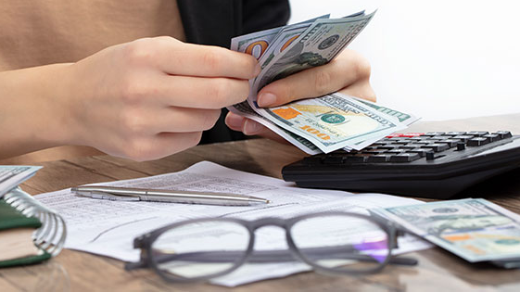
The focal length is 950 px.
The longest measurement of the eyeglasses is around 0.141 metres.
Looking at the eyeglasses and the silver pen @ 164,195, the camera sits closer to the eyeglasses.
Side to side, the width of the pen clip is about 0.004 metres.
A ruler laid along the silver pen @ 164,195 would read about 0.129 metres.
